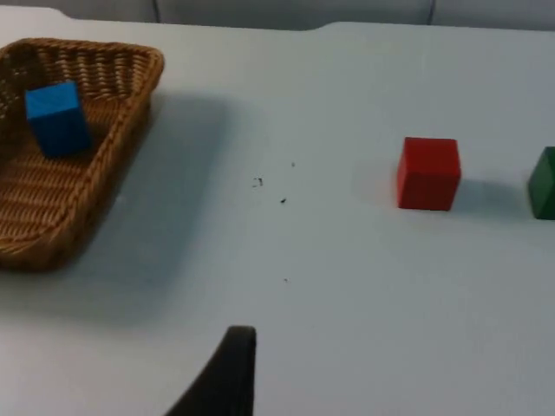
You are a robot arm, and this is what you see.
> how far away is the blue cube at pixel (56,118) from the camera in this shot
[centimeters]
About 52.4 centimeters from the camera.
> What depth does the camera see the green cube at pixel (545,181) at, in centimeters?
Around 49.8 centimeters.
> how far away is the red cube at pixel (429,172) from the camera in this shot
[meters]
It's 0.476 meters away.
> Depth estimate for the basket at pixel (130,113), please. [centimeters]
51.7 centimeters, roughly.
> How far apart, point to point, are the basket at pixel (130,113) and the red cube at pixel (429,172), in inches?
That's roughly 11.4 inches.
